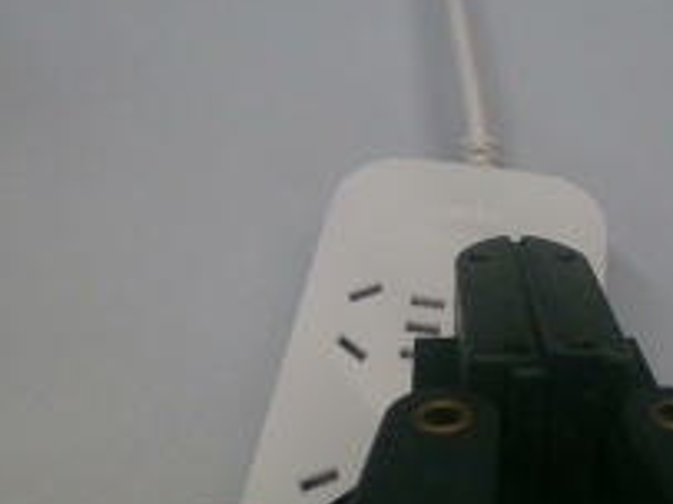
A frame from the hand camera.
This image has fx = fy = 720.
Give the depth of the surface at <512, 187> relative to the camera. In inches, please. approx. 6.8in
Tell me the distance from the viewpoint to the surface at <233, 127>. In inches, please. approx. 9.3in
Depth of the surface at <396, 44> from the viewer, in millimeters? approx. 247mm
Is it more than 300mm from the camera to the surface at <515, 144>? no
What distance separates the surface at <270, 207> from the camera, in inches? approx. 8.6in
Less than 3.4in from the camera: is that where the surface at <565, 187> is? no
